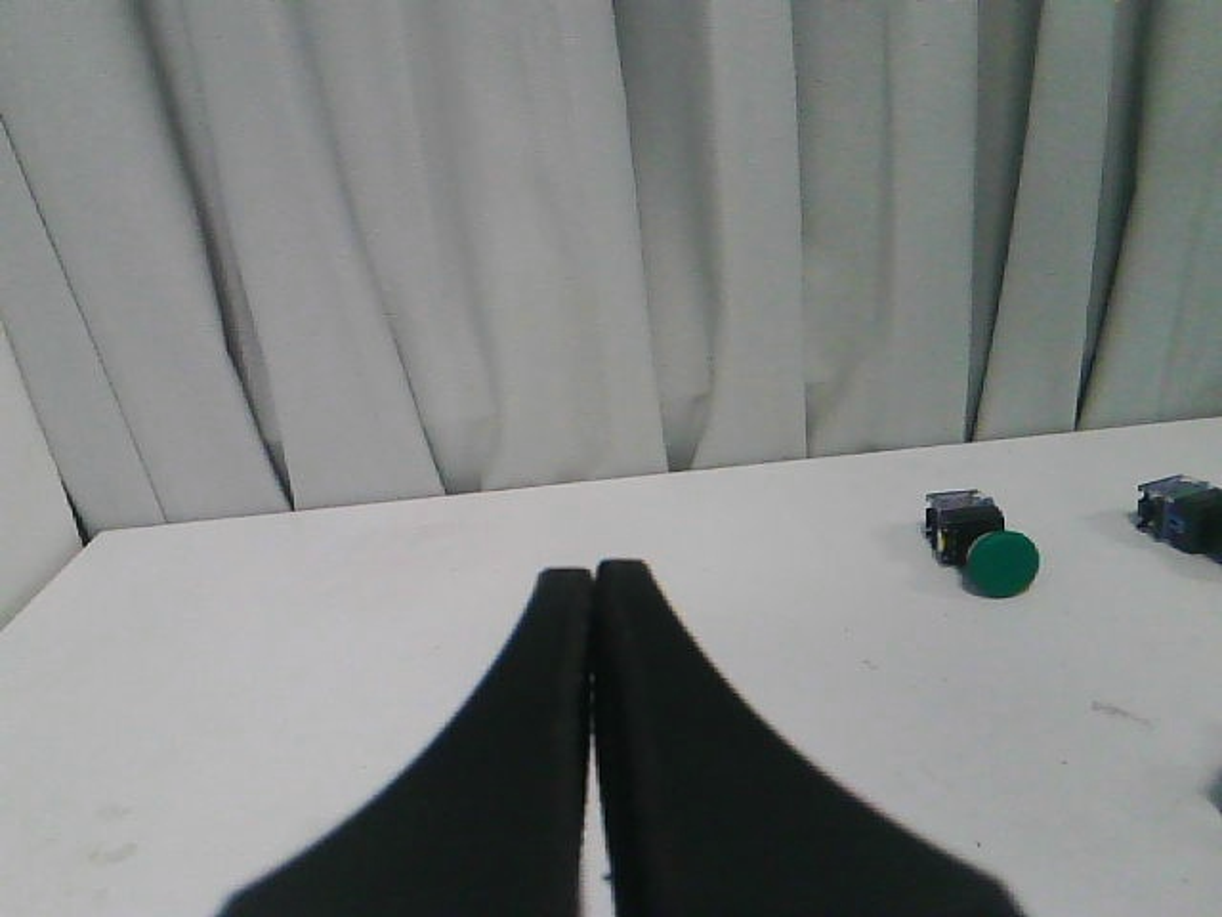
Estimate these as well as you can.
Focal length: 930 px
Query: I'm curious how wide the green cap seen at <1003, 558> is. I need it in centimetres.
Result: 3.6 cm
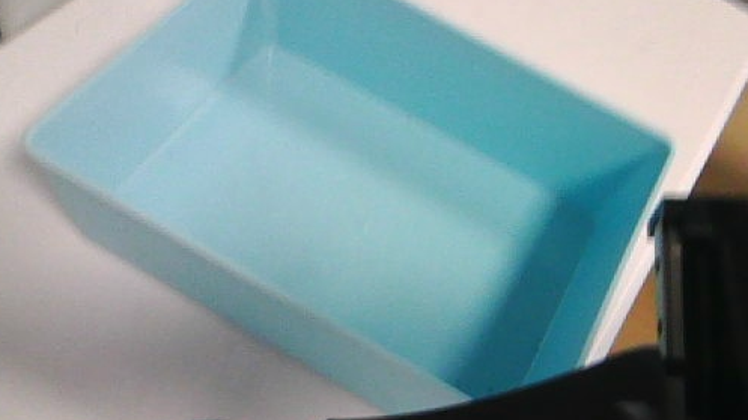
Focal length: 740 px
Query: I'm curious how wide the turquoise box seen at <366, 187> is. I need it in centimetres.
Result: 30.6 cm
